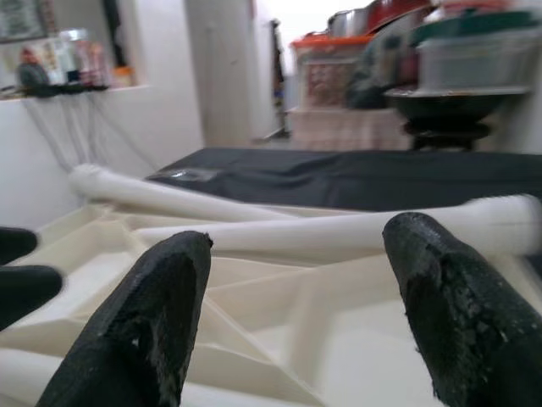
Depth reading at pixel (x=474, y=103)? about 945 mm
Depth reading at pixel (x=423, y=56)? about 940 mm
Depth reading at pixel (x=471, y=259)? about 69 mm
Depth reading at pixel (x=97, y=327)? about 61 mm
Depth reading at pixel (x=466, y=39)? about 891 mm
